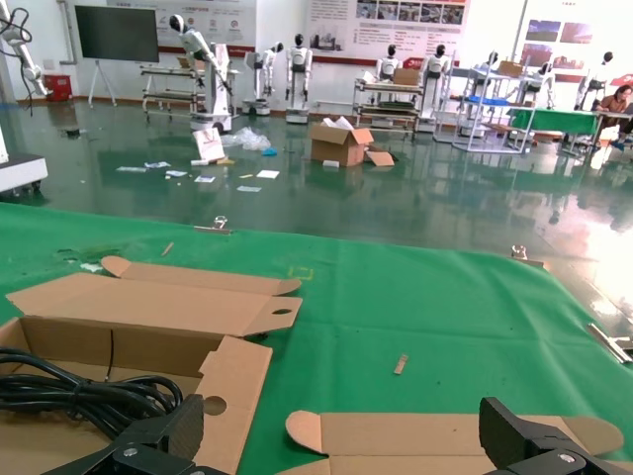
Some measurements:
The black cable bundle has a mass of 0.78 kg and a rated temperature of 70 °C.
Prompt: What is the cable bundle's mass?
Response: The cable bundle's mass is 0.78 kg.

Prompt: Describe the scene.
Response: A green-covered work surface in the foreground holds open cardboard boxes, one with coiled black cables inside. Behind it is a large room with a shiny green floor, some scattered papers and an open carton. Several humanoid robots, shelves and wall posters are along the far side, with a person seated at the right.

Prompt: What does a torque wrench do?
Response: It tightens a bolt or nut to a chosen torque.

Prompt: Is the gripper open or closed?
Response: It's open.

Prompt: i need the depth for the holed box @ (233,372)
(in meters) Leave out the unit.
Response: 0.34

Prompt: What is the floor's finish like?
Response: The floor is smooth and glossy, with visible reflections.

